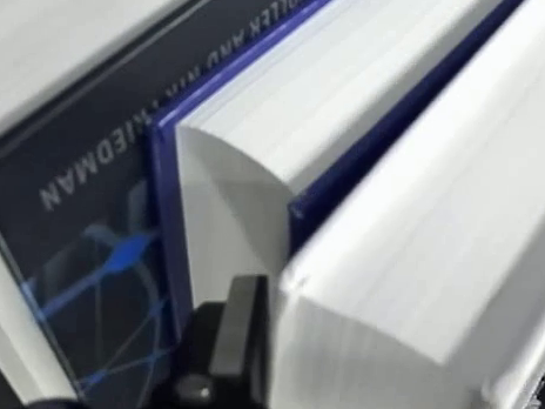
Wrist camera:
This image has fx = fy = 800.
Query: Which is farther from the spot the photo was taken from, point <509, 58> or point <1, 160>? Tell me briefly.
Result: Point <509, 58> is further.
Query: quick q: point <322, 205> under 10in from the cam?
Result: yep
Query: Give the depth of point <250, 269> relative to the camera. Tell me briefly.
Result: 6.7in, roughly.
Query: Depth to point <91, 262>, please. Tell me briefly.
Result: Its depth is about 6.3in.
Query: the depth at point <214, 389>? Tell me briefly.
Result: The depth is 4.5in.
Query: At what distance from the camera does point <75, 344> appear? Tell me briefly.
Result: Somewhere near 6.7in.
Query: How far are point <322, 205> and point <250, 269> from each other? Tell me briefly.
Result: 1.3in or so.
Query: How far is point <75, 344> away from point <91, 262>? Tell me briefly.
Result: Roughly 0.8in.
